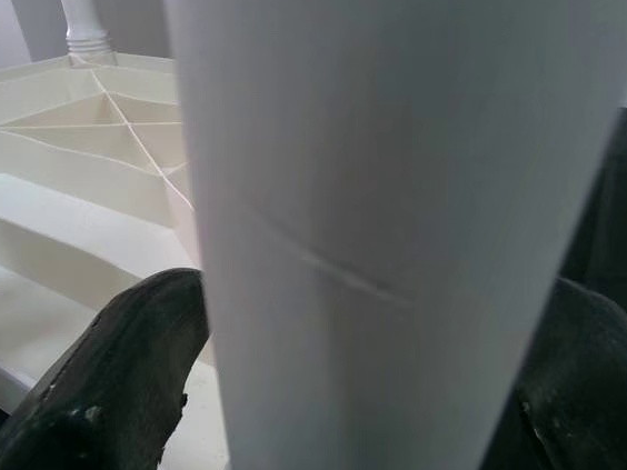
In this image, the depth of the spot at pixel <156, 287> is roughly 75 mm.
Along the camera's viewing axis, the spot at pixel <616, 375> is 62 mm out.
Measured from the camera, the spot at pixel <447, 455> is 67 mm away.
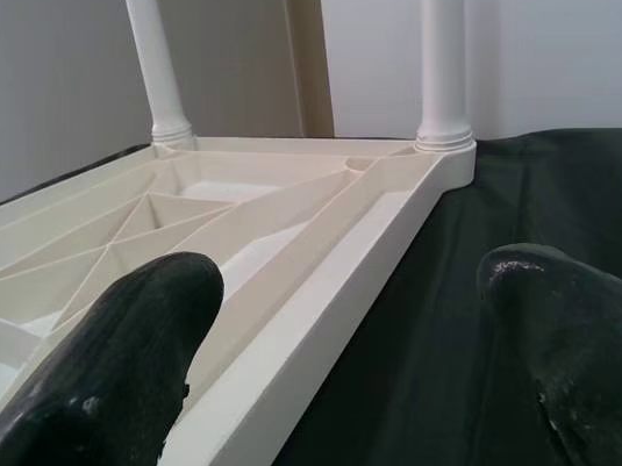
In this image, the depth of the spot at pixel <441, 38> is roughly 374 mm.
Along the camera's viewing axis, the spot at pixel <500, 272> is 89 mm out.
Measured from the camera, the spot at pixel <442, 444> is 179 mm away.
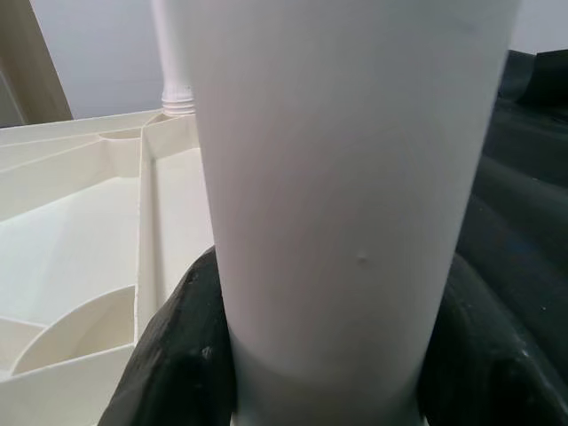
In this image, the depth of the spot at pixel <226, 277> is roughly 58 mm.
Along the camera's viewing axis, the spot at pixel <207, 274> is 68 mm out.
Measured from the camera, the spot at pixel <225, 322> is 62 mm away.
